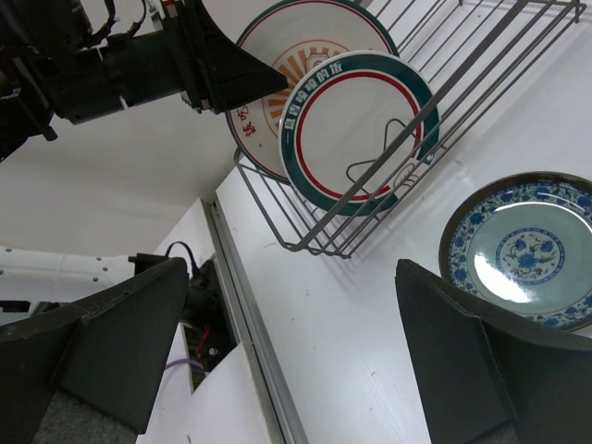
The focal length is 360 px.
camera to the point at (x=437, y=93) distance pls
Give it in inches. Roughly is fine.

13 inches

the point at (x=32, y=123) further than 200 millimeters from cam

yep

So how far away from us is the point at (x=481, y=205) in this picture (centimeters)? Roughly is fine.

36 centimeters

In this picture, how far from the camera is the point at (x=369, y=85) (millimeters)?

383 millimeters

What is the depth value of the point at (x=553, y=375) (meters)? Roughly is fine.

0.05 meters

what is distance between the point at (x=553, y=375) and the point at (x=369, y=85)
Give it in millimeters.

368 millimeters

